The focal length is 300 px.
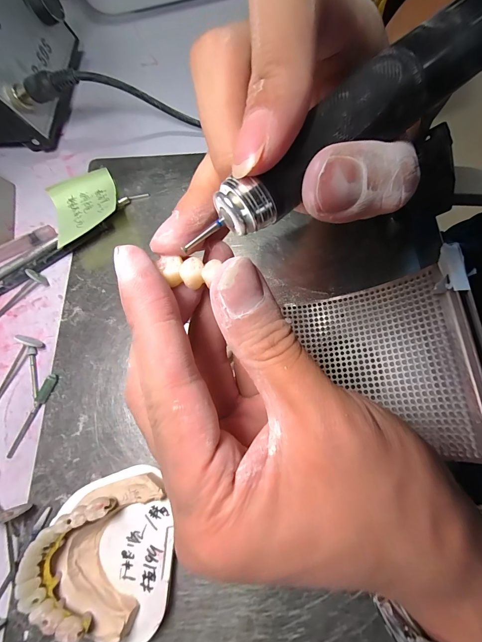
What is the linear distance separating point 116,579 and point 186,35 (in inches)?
18.42

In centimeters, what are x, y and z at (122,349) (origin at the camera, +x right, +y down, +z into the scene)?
(-8.1, 1.9, 21.7)

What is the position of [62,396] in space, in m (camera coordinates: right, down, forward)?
(-0.117, 0.049, 0.212)

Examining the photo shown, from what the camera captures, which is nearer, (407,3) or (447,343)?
(447,343)

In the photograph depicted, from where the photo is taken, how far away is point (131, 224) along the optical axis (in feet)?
0.81

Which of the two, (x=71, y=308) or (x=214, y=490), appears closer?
(x=214, y=490)

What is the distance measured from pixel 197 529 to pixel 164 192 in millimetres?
244

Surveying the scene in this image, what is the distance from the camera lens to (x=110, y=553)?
0.17 meters

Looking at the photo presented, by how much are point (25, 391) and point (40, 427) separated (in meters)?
0.03

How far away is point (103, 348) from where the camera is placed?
0.22 metres

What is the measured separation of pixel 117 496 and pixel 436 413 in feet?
0.58

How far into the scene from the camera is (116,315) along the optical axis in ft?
0.74

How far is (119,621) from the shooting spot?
15.6cm

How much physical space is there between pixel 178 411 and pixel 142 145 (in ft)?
0.90

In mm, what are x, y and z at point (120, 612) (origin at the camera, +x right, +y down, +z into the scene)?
(-58, 143, 159)

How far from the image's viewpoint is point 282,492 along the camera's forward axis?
3.29 inches

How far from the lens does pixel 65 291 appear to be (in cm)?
23.6

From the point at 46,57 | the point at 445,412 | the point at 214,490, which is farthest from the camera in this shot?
the point at 46,57

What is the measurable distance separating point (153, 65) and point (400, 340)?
36.2cm

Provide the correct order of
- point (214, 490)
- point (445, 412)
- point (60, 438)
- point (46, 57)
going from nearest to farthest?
point (214, 490) < point (445, 412) < point (60, 438) < point (46, 57)

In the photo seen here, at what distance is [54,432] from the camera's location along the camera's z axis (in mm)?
206

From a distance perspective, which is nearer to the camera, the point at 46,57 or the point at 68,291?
the point at 68,291

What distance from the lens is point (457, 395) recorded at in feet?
0.45
